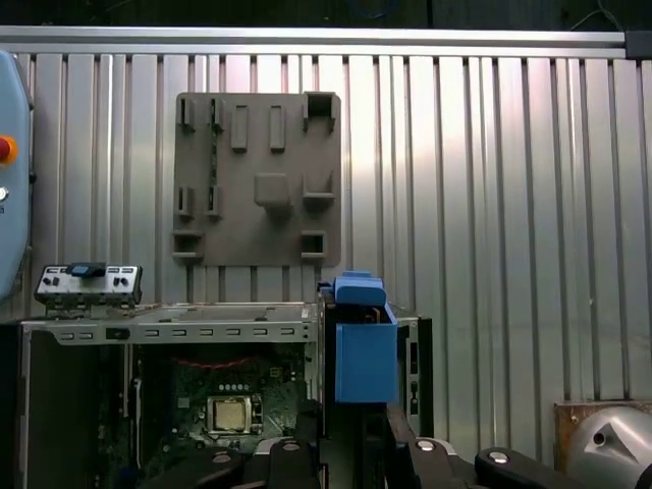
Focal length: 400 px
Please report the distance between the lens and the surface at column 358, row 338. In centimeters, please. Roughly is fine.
about 13 centimeters
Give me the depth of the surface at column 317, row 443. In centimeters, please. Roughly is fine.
about 12 centimeters
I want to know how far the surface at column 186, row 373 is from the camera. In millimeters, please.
about 477 millimeters
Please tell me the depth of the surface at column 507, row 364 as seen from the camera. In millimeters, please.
about 511 millimeters
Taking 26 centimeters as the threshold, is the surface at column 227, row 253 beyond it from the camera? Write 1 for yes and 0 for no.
1
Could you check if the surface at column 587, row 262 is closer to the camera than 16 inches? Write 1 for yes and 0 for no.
0
